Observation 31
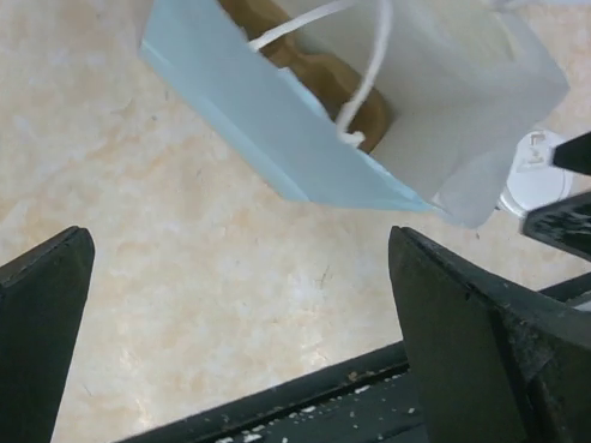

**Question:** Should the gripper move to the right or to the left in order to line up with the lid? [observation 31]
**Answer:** right

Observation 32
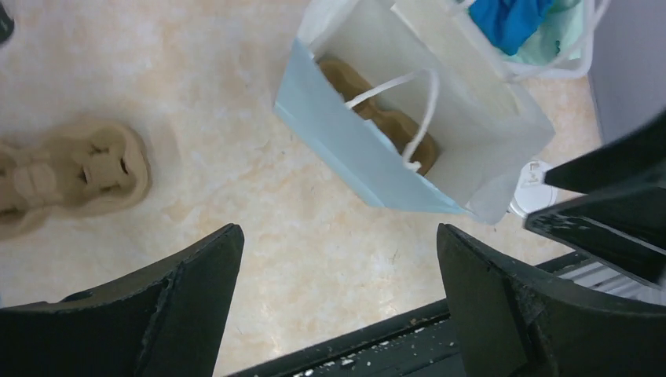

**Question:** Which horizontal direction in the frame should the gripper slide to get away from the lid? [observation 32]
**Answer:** left

